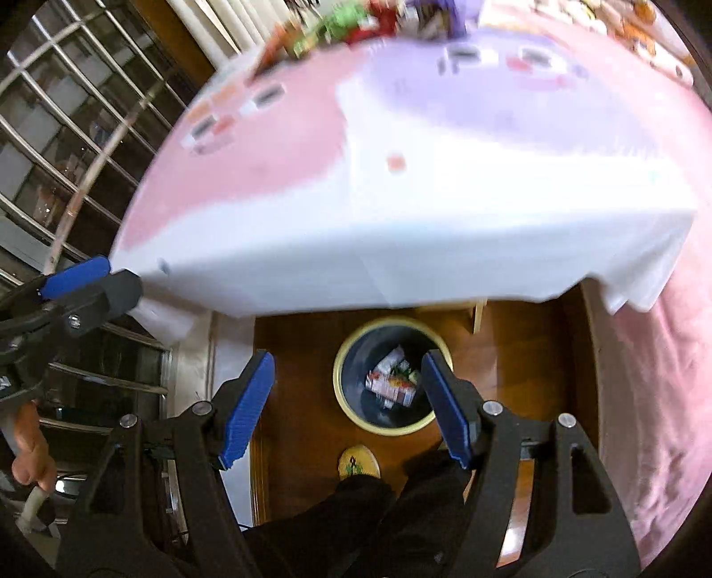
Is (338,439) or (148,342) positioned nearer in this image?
(148,342)

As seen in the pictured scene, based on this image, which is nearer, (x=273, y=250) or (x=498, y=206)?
(x=498, y=206)

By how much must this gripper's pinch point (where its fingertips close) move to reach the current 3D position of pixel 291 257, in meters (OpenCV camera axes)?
(-0.038, -0.052, 0.050)

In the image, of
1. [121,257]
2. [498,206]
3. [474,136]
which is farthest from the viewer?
[121,257]

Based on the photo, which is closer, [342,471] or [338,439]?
[342,471]

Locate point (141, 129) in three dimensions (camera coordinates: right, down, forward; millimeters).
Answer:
(-569, -419, 514)

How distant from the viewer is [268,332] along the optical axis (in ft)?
2.983

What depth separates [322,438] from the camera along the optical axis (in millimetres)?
724

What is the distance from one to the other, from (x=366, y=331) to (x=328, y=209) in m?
0.419

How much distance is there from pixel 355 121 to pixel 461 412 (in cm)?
22.6

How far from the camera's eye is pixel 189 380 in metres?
0.562

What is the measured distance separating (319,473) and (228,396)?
808 millimetres

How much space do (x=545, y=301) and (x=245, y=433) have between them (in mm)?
861

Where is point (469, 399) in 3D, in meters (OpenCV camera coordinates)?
(0.042, 0.040, 0.080)

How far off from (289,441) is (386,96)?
891 millimetres

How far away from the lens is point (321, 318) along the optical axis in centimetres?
87.8

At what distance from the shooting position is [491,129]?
0.165 meters

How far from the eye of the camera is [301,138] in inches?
8.67

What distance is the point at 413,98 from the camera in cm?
20.2

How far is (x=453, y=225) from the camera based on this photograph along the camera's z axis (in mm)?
149

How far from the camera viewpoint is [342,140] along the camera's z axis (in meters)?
0.202

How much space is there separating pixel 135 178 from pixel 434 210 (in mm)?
743

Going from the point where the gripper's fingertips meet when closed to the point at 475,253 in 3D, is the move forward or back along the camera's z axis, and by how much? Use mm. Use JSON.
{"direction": "forward", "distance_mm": 30}

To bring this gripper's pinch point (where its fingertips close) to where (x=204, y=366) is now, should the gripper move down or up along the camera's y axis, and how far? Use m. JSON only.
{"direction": "down", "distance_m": 0.169}

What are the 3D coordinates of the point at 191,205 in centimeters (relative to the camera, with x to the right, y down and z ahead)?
(-15.7, -7.6, 23.8)

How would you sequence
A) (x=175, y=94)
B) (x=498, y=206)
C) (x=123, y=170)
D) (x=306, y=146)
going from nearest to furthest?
(x=498, y=206) < (x=306, y=146) < (x=123, y=170) < (x=175, y=94)

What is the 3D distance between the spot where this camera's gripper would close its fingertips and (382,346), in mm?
597
